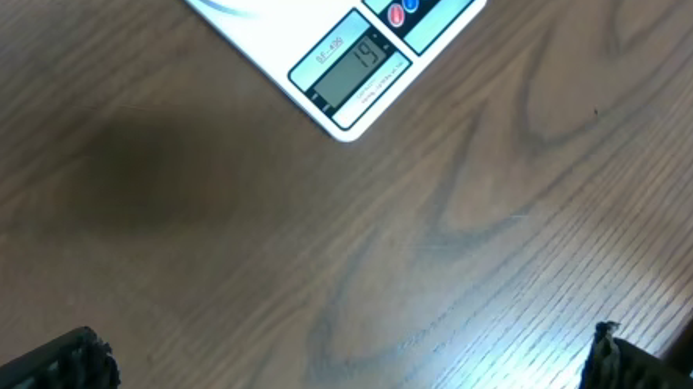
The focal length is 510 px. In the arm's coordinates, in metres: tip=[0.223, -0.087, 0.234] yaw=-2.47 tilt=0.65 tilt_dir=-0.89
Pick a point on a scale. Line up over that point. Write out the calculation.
Scale: at (341, 13)
Where the gripper would land: (351, 308)
Gap right in the image ≈ -0.008 m
Gap up in the image ≈ 0.194 m
Image right, in the arm's axes = (cos(yaw), sin(yaw)) = (cos(-2.47), sin(-2.47)) = (-0.783, -0.622)
Image up, in the arm's axes = (-sin(yaw), cos(yaw)) = (0.622, -0.783)
Move = gap right × image right + gap up × image up = -0.008 × (-0.783, -0.622) + 0.194 × (0.622, -0.783) = (0.127, -0.147) m
Goal = tip + move = (0.223, -0.087) + (0.127, -0.147) = (0.350, -0.234) m
Distance to move = √(0.127² + (-0.147)²) = 0.194 m
Already lined up (within 0.02 m)? 0.194 ≥ 0.02, so no
